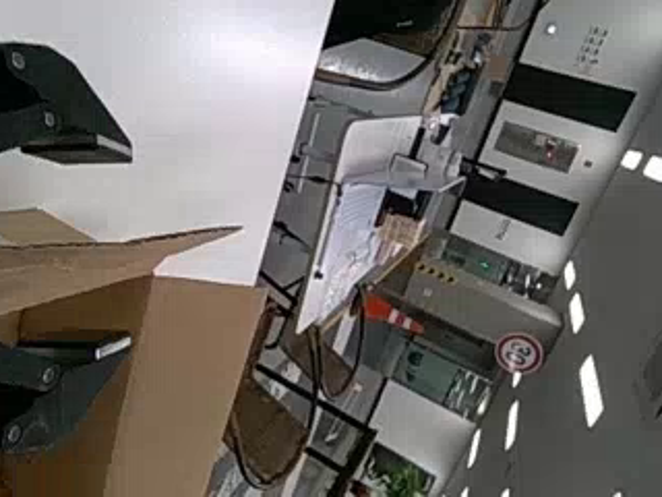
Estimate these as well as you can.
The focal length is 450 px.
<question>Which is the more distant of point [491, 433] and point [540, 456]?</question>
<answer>point [491, 433]</answer>
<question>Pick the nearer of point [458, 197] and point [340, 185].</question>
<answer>point [340, 185]</answer>
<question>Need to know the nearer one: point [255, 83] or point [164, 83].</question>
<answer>point [164, 83]</answer>
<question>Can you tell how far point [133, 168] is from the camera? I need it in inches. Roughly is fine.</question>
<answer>around 14 inches</answer>
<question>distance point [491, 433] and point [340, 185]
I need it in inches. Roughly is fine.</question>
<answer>around 364 inches</answer>
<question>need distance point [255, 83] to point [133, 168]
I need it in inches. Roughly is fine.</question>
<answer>around 6 inches</answer>
